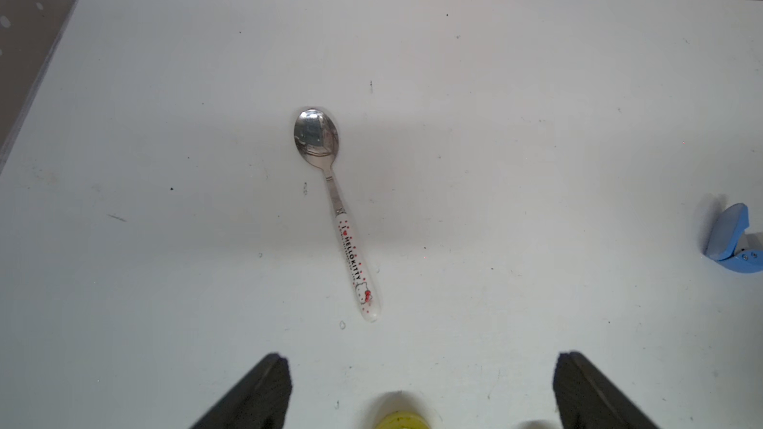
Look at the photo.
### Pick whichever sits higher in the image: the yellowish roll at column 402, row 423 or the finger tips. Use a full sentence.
The finger tips are higher in the image.

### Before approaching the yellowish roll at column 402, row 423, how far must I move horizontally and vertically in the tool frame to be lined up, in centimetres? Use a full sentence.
To center the yellowish roll at column 402, row 423 on the tool axis, the gripper moves 1.4 centimetres to the left and 14.3 centimetres down.

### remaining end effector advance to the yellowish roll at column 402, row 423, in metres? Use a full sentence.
To be level with the yellowish roll at column 402, row 423, the gripper must still advance 0.062 metres.

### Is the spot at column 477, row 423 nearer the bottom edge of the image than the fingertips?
Yes.

